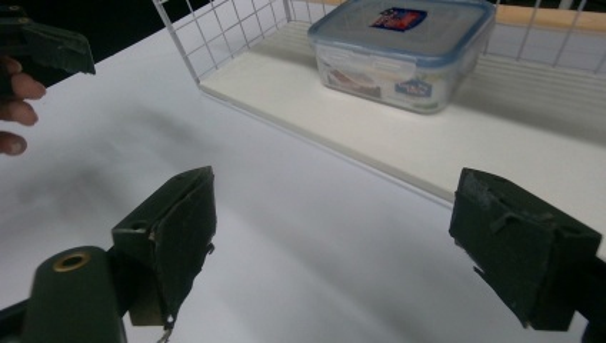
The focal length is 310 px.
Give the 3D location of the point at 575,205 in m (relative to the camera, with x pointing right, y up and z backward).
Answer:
(0.148, -0.018, -0.167)

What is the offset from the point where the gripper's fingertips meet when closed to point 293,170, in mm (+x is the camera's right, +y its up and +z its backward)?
(-16, 7, -132)

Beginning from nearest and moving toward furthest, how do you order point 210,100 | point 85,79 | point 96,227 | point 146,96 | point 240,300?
point 240,300 < point 96,227 < point 210,100 < point 146,96 < point 85,79

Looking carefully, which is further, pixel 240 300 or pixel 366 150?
pixel 366 150

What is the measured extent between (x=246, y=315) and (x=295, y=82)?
0.699ft

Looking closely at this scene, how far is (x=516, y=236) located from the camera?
0.214ft

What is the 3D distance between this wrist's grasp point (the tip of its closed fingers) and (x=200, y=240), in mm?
49

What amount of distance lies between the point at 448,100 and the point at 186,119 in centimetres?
24.6

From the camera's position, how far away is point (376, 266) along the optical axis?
18.0cm

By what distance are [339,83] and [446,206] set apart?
137 millimetres

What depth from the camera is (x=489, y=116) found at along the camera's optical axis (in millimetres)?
223

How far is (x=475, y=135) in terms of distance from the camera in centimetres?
21.4

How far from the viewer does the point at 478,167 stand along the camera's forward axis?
19.6cm

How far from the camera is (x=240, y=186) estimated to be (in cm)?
24.3

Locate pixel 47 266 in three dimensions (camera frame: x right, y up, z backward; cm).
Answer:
(-5.0, -1.9, -6.0)

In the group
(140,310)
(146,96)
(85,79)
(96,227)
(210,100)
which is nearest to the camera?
(140,310)

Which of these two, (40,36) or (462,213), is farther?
(40,36)

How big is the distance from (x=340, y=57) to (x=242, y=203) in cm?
13.6

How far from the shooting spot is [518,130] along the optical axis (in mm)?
209

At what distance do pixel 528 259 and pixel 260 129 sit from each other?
0.247m

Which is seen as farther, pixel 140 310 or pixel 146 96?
pixel 146 96

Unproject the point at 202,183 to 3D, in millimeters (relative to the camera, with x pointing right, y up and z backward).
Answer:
(-26, -3, -80)

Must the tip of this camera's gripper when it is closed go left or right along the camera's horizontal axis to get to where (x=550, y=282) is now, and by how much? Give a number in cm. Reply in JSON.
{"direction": "right", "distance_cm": 3.8}

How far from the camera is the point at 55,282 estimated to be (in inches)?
2.20

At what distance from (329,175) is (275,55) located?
18.3 centimetres

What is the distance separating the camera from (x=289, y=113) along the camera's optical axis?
10.71 inches

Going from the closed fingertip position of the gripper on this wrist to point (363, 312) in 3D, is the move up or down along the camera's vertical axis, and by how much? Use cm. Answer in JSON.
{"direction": "down", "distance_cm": 6.8}
